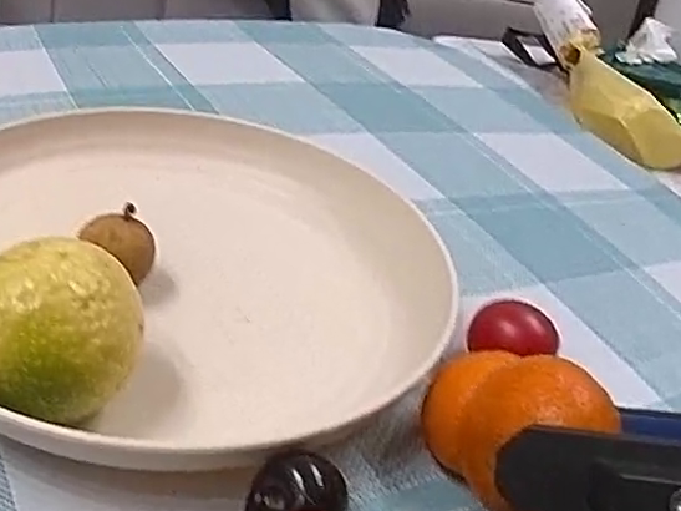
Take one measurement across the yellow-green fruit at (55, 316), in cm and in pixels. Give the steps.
Real span: about 4.5 cm
Edges: (21, 412), (83, 242)
Span in the image = sqrt((83 - 21)^2 + (412 - 242)^2) = 181 px
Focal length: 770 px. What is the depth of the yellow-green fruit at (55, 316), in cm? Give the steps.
Distance = focal length * real span / span in the image = 770 * 4.5 / 181 = 19.1 cm
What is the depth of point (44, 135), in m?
0.296
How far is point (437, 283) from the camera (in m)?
0.259
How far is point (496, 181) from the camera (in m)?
0.395
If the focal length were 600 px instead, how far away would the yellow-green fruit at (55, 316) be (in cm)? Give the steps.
Distance = focal length * real span / span in the image = 600 * 4.5 / 181 = 14.9 cm
